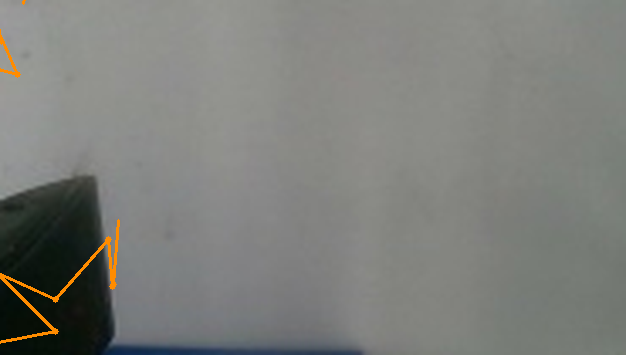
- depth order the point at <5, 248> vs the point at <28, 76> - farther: The point at <28, 76>
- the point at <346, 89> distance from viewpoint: 28.6 centimeters
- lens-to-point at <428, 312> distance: 31.2 centimeters
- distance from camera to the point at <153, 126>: 29.5 centimeters
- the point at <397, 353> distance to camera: 31.8 centimeters
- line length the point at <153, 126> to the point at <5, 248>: 22.1 centimeters
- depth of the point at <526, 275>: 30.5 centimeters
